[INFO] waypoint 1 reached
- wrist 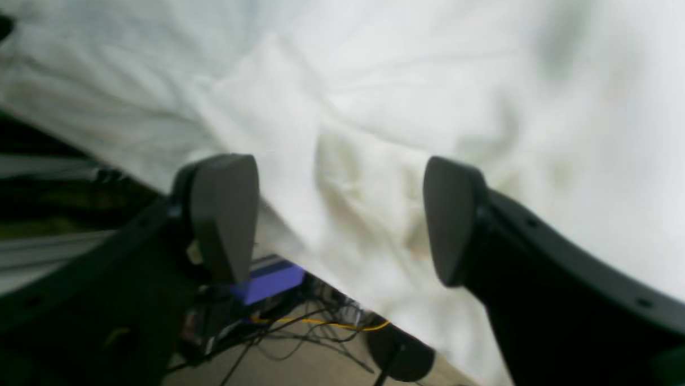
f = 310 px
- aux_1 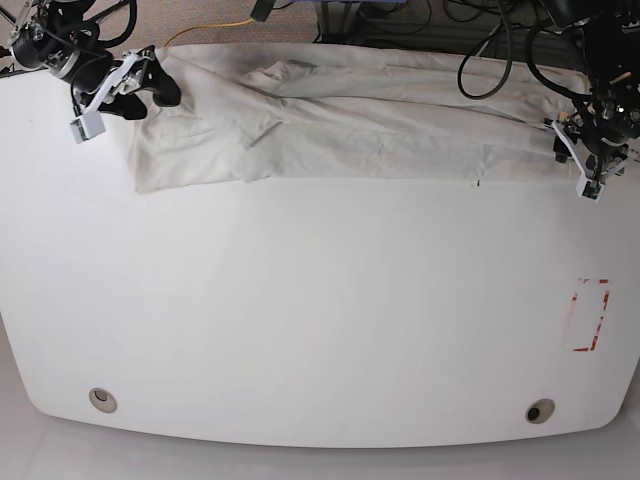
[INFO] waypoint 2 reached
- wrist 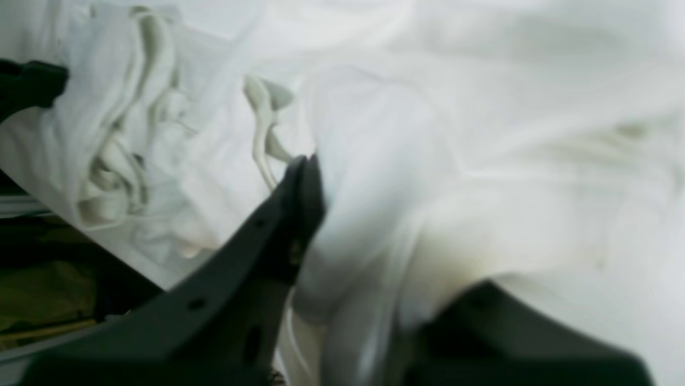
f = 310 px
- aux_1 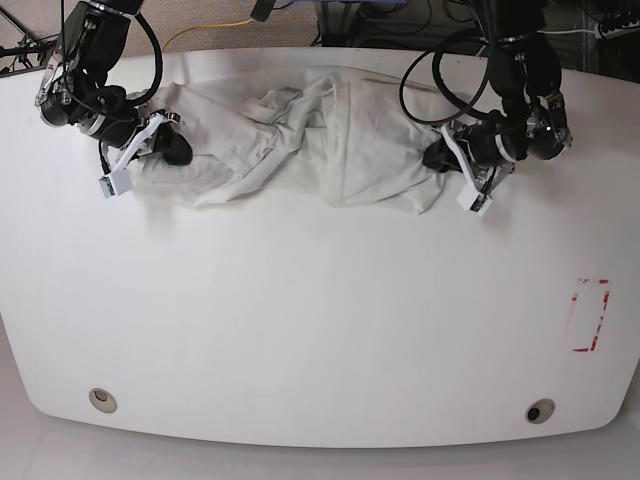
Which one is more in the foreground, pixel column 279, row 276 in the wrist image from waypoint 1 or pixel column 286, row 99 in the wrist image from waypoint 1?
Pixel column 286, row 99 in the wrist image from waypoint 1.

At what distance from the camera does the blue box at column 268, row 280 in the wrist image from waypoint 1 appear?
Around 377mm.

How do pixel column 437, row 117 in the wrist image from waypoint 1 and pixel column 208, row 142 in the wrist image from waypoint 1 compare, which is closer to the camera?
That would be pixel column 437, row 117 in the wrist image from waypoint 1.

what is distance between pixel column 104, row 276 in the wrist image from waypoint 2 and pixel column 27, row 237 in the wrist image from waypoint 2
Straight line: 227mm.

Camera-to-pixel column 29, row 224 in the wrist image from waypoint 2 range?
The depth is 842mm.

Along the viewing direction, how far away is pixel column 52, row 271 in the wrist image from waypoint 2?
Approximately 792mm.

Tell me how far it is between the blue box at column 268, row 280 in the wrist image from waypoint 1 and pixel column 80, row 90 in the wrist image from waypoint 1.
About 324mm, straight-line.

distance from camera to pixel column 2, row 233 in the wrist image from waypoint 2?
About 786mm from the camera.

